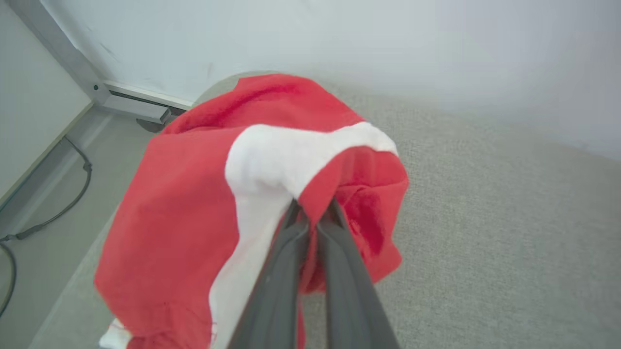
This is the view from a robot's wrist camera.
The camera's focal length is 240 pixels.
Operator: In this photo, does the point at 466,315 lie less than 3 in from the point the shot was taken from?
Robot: no
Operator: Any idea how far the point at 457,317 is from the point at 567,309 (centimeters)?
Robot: Close to 7.3 cm.
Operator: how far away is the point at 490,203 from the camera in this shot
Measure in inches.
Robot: Approximately 6.6 in.
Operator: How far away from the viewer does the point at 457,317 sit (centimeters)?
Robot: That's 13.0 cm.
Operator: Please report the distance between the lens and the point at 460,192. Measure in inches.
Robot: Its depth is about 6.7 in.
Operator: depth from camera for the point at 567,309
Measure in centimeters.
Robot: Maybe 13.2 cm.
